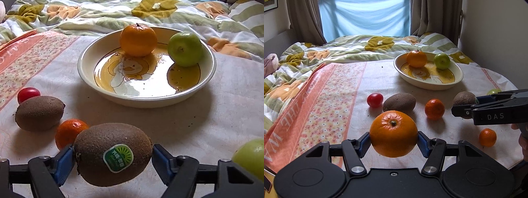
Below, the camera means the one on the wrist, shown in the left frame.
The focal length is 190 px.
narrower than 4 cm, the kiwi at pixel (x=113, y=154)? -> No
